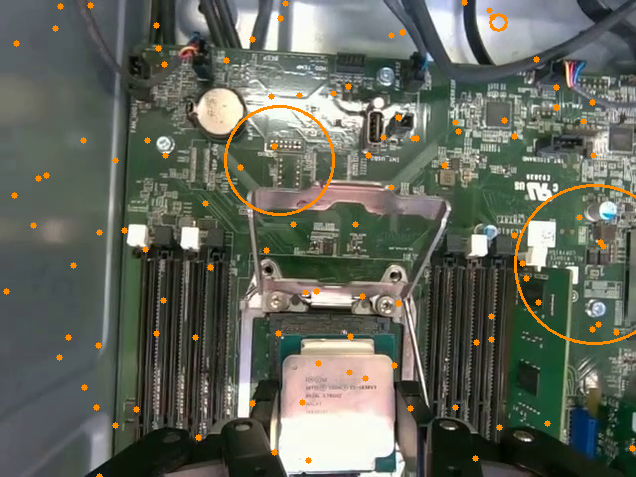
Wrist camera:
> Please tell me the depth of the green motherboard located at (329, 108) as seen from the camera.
17 cm.
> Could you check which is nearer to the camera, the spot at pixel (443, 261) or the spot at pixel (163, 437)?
The spot at pixel (163, 437).
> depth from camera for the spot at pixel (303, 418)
15 cm.
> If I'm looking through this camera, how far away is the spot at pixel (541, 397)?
15 cm.
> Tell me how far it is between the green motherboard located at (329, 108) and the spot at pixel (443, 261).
8 cm.
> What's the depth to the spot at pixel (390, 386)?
15 cm.
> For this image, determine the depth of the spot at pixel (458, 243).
16 cm.
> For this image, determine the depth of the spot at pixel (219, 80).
17 cm.
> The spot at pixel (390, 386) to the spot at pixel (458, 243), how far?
6 cm.
